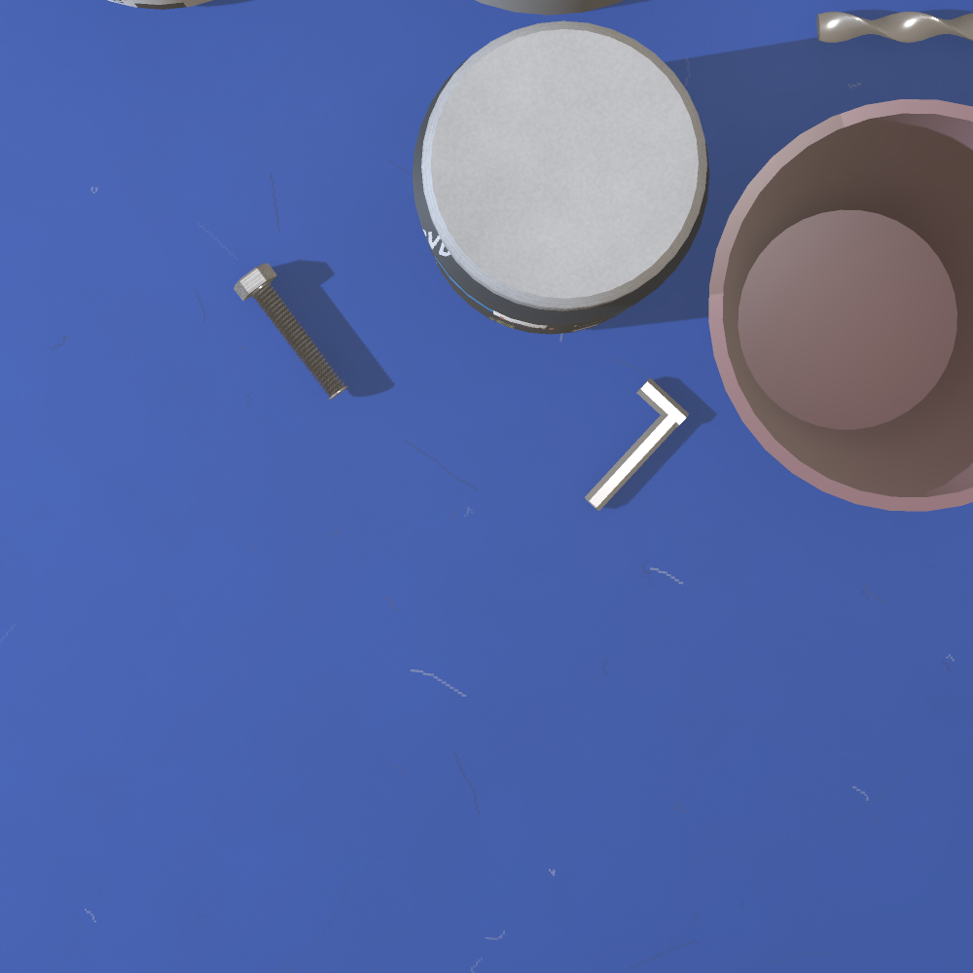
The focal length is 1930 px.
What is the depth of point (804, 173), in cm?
43.3
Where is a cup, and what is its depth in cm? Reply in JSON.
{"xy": [857, 306], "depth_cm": 48.6}
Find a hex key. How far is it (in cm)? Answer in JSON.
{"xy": [642, 445], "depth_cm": 48.7}
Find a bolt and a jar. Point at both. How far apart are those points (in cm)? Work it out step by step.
Bolt: pixel (288, 326), depth ~ 48.3 cm
Jar: pixel (559, 176), depth ~ 39.3 cm
Difference across the image ~ 6.8 cm
Depth difference = 48.3 - 39.3 = 9.0 cm
Straight-line distance = sqrt(difference across the image**2 + depth difference**2) = sqrt(6.8**2 + 9.0**2) = 11.3 cm
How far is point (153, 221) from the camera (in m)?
0.49
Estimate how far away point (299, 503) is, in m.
0.49
